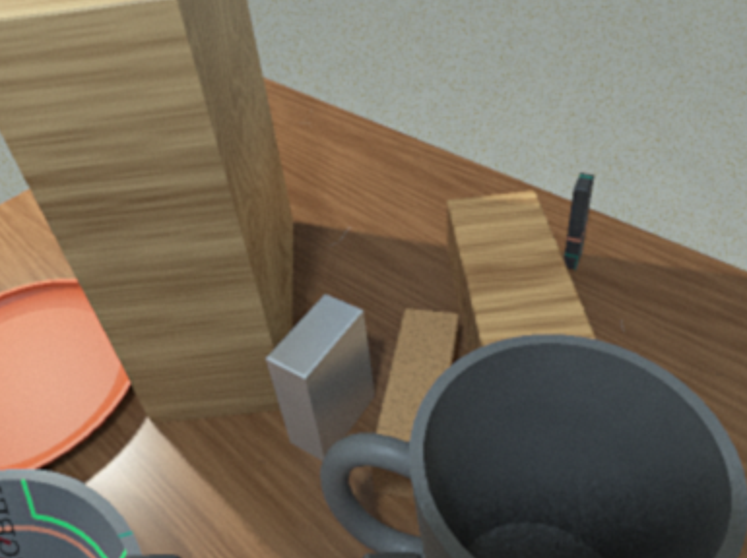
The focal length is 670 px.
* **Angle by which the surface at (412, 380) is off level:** 0 degrees
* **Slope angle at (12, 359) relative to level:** 0 degrees
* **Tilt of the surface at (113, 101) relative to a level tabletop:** 90 degrees
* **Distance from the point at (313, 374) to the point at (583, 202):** 17.3cm
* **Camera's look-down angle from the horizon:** 44 degrees
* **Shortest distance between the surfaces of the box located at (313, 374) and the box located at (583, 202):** 13.5cm
